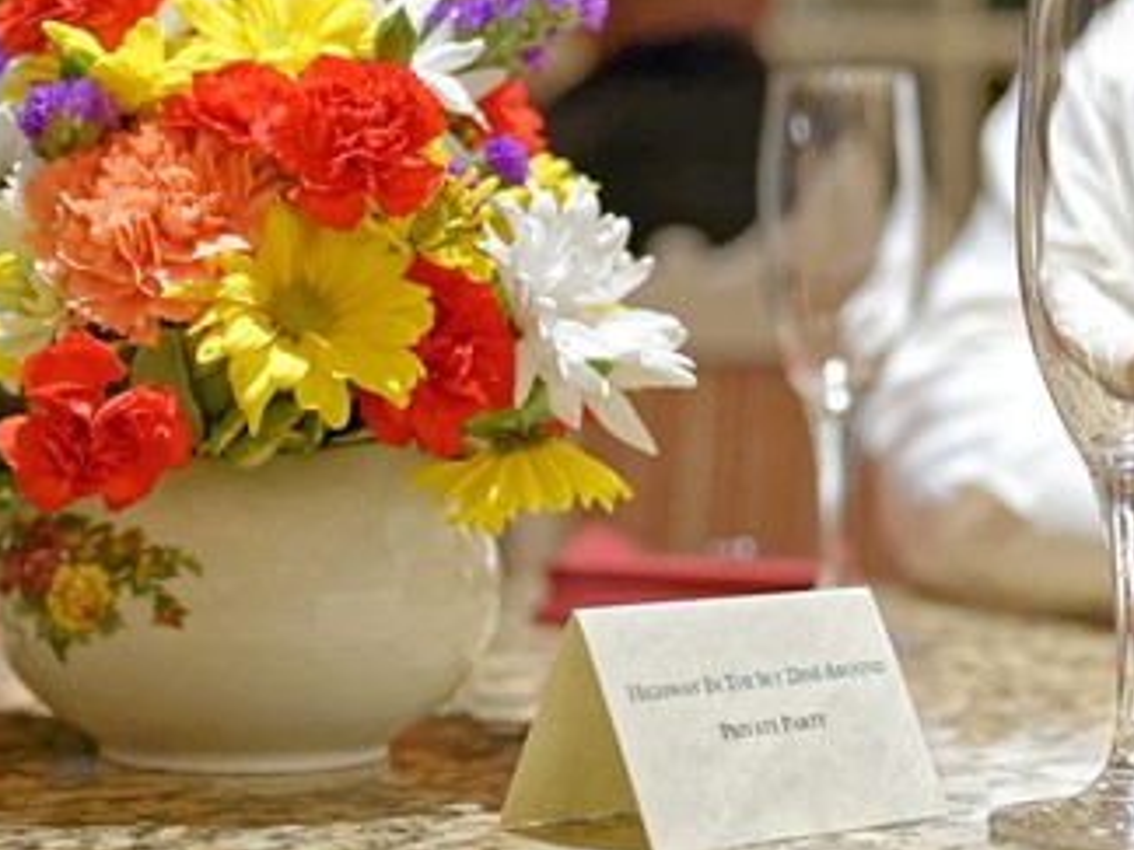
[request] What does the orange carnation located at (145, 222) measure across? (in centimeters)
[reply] Roughly 6.0 centimeters
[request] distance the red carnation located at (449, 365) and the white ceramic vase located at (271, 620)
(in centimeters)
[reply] Roughly 9.0 centimeters
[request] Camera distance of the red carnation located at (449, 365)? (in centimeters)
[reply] Roughly 114.3 centimeters
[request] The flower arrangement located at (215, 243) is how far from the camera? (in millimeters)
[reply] Roughly 1136 millimeters
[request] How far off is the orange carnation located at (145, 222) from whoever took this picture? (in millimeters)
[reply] Roughly 1134 millimeters
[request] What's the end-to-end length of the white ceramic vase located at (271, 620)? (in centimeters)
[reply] Roughly 12.9 centimeters
